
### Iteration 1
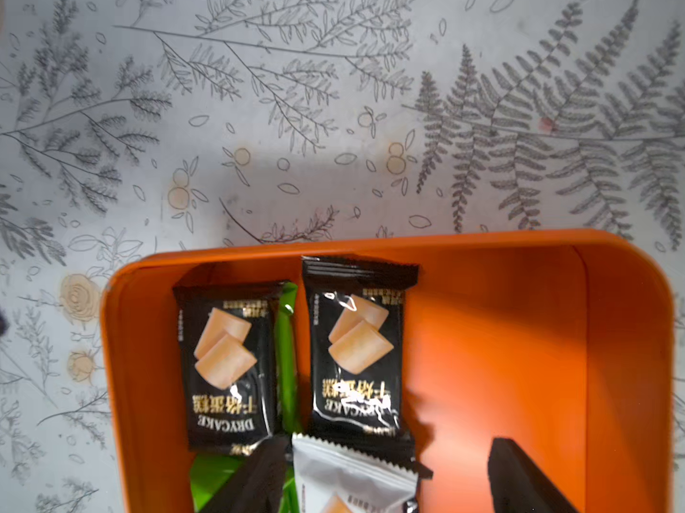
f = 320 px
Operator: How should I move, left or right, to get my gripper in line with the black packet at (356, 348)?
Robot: left
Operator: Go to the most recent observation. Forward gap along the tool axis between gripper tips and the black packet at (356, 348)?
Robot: 5.0 cm

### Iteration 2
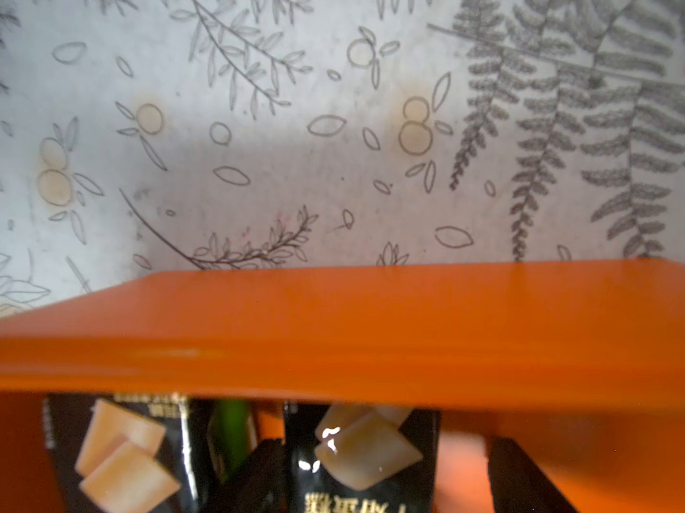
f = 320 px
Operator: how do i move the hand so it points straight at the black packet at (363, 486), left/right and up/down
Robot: left by 0.7 cm / down by 0.0 cm

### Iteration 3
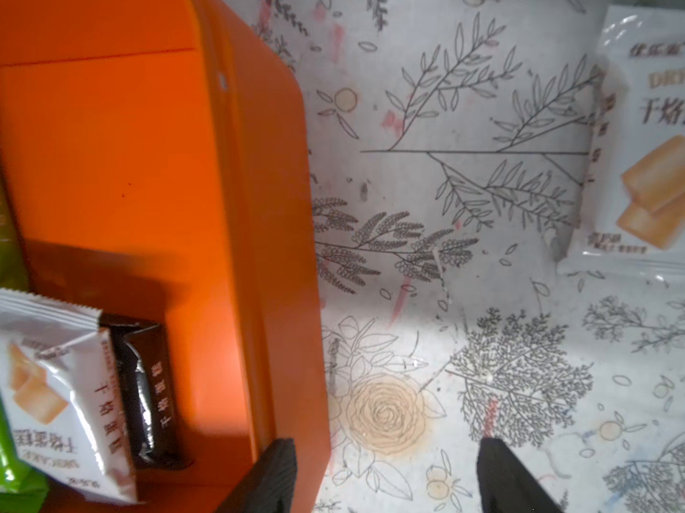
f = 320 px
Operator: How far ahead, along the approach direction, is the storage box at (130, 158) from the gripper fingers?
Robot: 7.4 cm
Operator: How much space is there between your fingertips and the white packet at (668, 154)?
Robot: 12.4 cm
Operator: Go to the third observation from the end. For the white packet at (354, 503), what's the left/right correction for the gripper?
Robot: left by 1.3 cm
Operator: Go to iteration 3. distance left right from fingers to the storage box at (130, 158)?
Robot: left by 10.7 cm
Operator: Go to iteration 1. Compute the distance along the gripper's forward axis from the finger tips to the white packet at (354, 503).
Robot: 1.4 cm
